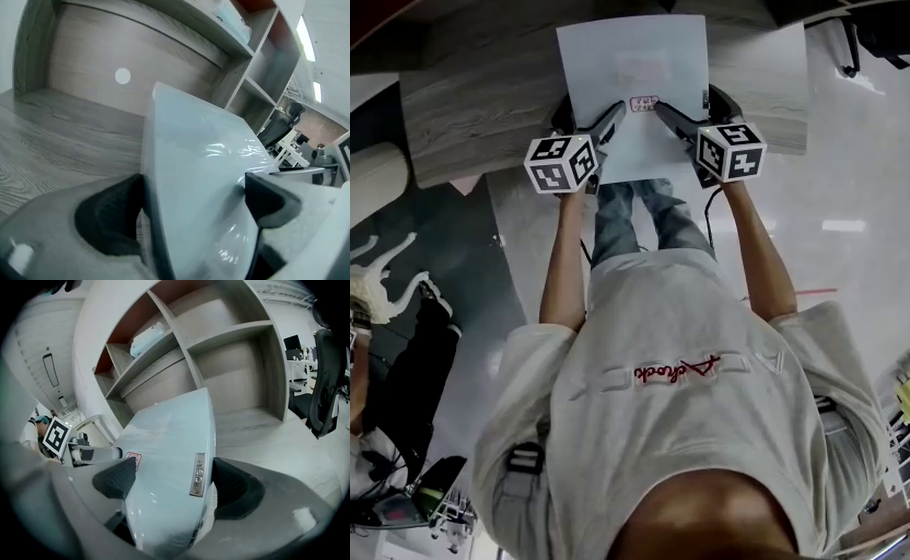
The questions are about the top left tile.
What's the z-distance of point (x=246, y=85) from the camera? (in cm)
31.5 centimetres
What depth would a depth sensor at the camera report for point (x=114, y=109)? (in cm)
34.8 centimetres
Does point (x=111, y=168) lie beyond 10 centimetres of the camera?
yep
